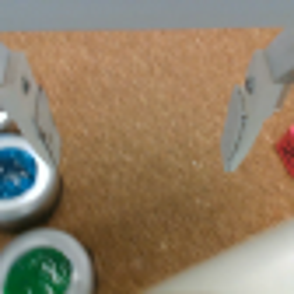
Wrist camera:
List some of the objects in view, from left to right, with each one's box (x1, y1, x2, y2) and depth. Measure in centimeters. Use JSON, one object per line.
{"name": "white plastic object", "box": [0, 228, 94, 294], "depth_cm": 24.3}
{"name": "white plastic object", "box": [144, 220, 294, 294], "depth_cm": 27.8}

